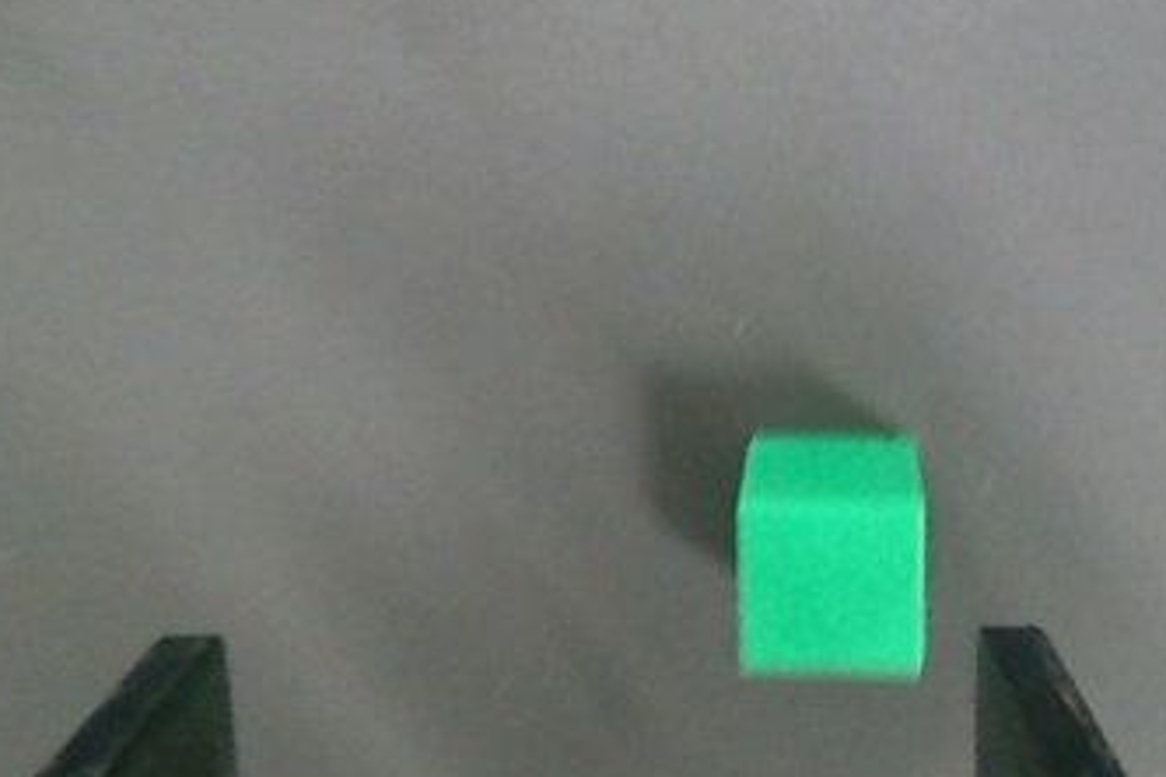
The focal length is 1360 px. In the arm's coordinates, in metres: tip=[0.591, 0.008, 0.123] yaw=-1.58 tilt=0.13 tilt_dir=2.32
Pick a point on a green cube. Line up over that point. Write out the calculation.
Green cube: at (835, 498)
Where the gripper would land: (697, 416)
Offset right in the picture ≈ 0.028 m
Offset up in the picture ≈ -0.006 m
Picture right, in the arm's axes = (cos(yaw), sin(yaw)) = (cos(-1.58), sin(-1.58)) = (-0.009, -1.000)
Picture up, in the arm's axes = (-sin(yaw), cos(yaw)) = (1.000, -0.009)
Move = offset right × picture right + offset up × picture up = 0.028 × (-0.009, -1.000) + (-0.006) × (1.000, -0.009) = (-0.006, -0.028) m
New position = tip + move = (0.591, 0.008) + (-0.006, -0.028) = (0.585, -0.020) m
Distance to move = √((-0.006)² + (-0.028)²) = 0.029 m
Lined up before the move (within 0.02 m)? 0.029 ≥ 0.02, so no
